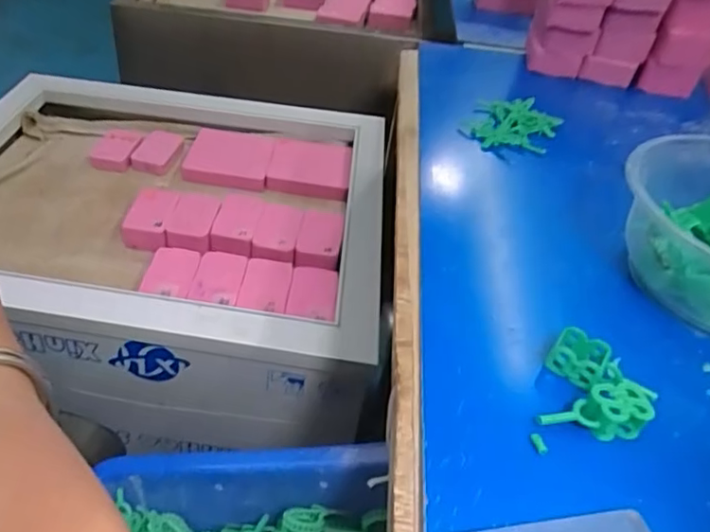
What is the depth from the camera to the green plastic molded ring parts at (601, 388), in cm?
25.8
